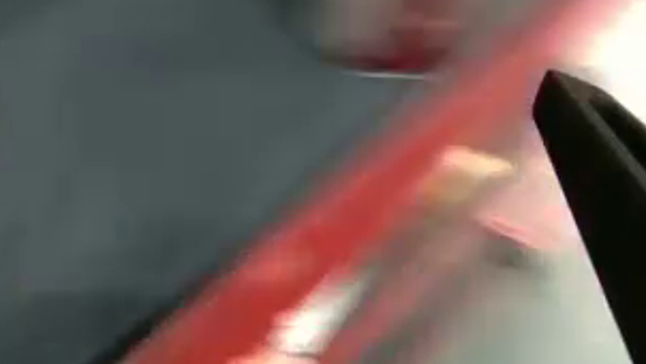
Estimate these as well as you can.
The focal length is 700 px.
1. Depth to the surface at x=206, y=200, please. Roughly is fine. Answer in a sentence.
It's about 0.26 meters away.
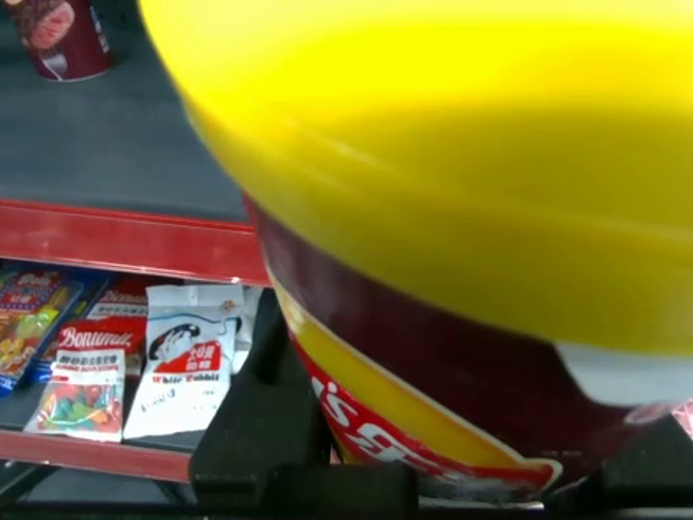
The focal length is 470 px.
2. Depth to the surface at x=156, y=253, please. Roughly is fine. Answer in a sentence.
It's about 0.32 meters away.
